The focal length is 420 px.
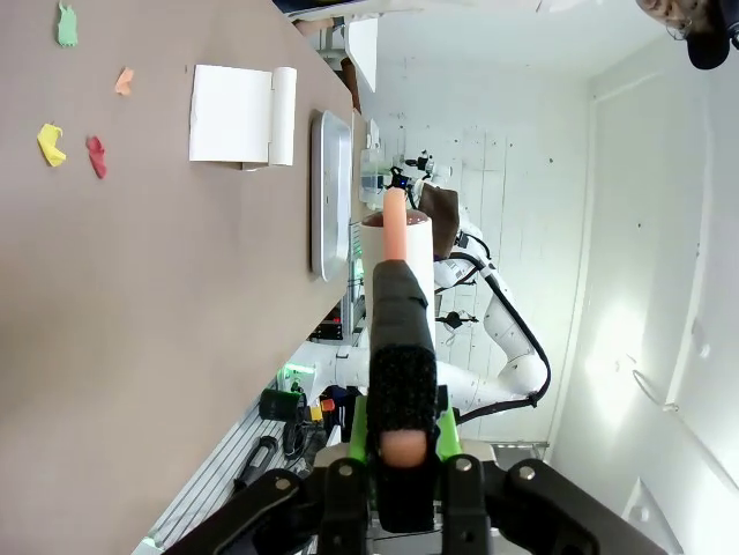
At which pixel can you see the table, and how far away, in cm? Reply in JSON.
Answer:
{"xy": [140, 323], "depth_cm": 32.7}

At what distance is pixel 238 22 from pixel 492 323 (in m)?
1.00

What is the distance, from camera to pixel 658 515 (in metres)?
1.88

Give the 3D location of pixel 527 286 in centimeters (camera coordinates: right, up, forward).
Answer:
(152.8, -2.2, 389.0)

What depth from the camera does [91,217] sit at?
25.8 centimetres

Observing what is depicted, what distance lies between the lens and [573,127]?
3465 millimetres

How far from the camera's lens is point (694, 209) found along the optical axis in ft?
6.33

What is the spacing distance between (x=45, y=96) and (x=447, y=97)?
155.42 inches

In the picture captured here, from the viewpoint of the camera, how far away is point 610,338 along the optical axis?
9.975 ft

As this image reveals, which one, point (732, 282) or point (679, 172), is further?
point (679, 172)

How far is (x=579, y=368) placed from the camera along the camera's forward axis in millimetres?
3659

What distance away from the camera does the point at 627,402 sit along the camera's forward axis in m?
2.61

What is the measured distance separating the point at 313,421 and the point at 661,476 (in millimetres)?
2267

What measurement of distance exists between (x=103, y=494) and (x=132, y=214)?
0.765 ft

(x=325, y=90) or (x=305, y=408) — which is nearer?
(x=325, y=90)

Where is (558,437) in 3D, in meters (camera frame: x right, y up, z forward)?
(1.990, -1.621, 3.927)

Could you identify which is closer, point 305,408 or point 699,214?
point 305,408

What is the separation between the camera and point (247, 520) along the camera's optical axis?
8.1cm
